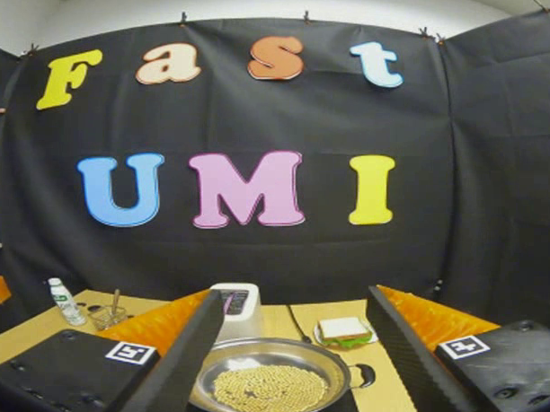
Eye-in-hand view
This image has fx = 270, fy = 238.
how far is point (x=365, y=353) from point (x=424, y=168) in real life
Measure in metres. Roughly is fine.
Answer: Best guess: 0.74 metres.
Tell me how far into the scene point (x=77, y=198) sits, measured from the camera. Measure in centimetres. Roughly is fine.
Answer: Depth: 84 centimetres.
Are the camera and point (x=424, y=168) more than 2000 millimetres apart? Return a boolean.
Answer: False
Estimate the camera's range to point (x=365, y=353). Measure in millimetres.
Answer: The camera is 531 millimetres from point (x=365, y=353).
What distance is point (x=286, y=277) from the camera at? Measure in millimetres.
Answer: Around 892 millimetres.
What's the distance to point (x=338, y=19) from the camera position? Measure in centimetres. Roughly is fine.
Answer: That's 82 centimetres.
